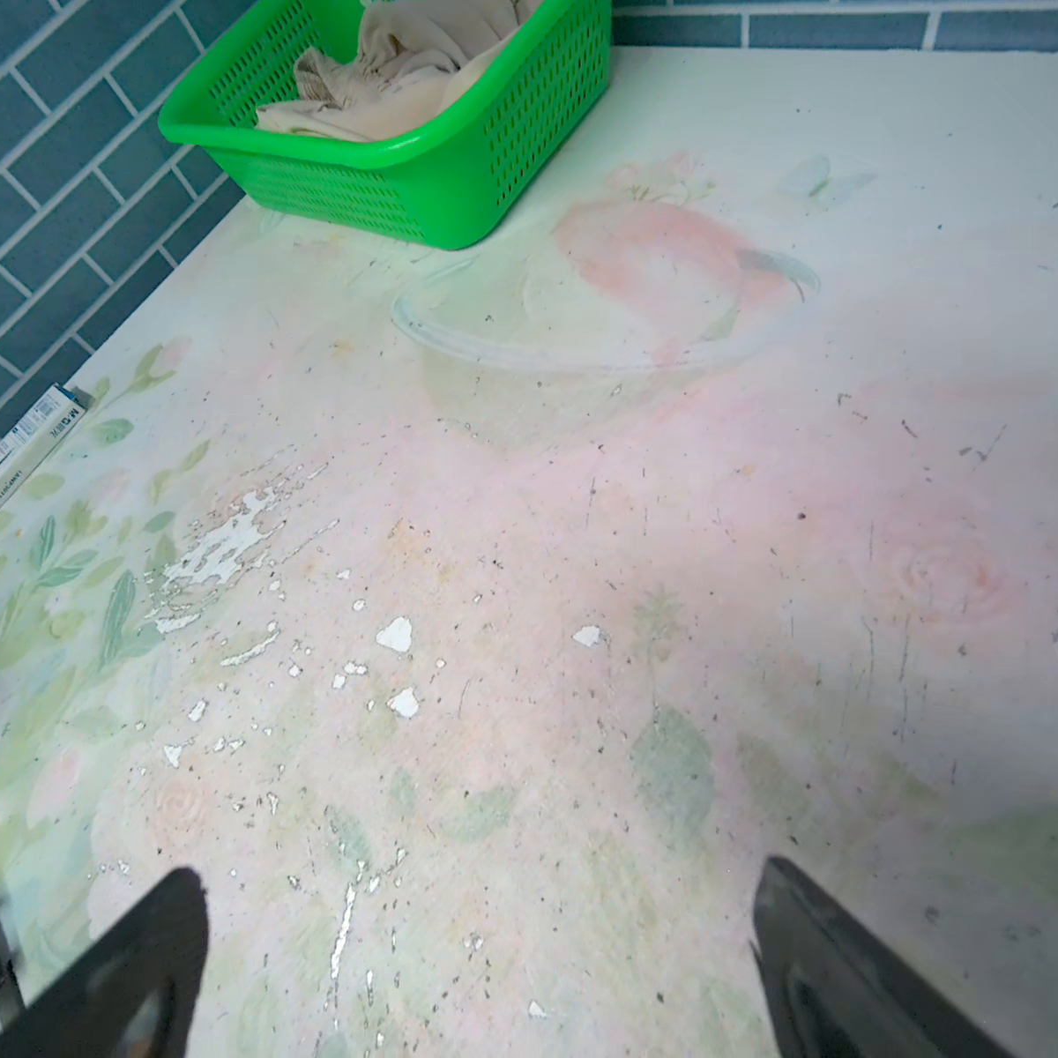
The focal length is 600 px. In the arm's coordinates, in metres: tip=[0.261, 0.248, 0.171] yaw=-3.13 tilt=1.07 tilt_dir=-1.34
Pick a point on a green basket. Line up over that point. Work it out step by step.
Green basket: pixel (428, 185)
Where the gripper would land: (620, 923)
Error right in the picture: about -0.059 m
Error up in the picture: about 0.384 m
Picture right, in the arm's axes = (cos(yaw), sin(yaw)) = (cos(-3.13), sin(-3.13)) = (-1.000, -0.012)
Picture up, in the arm's axes = (-sin(yaw), cos(yaw)) = (0.012, -1.000)
Move = error right * picture right + error up * picture up = -0.059 * (-1.000, -0.012) + 0.384 * (0.012, -1.000) = (0.064, -0.383) m
New position = tip + move = (0.261, 0.248) + (0.064, -0.383) = (0.325, -0.135) m
Length of the move = sqrt(0.064^2 + (-0.383)^2) = 0.388 m
Lined up already (within 0.02 m)? 0.388 >= 0.02, so no
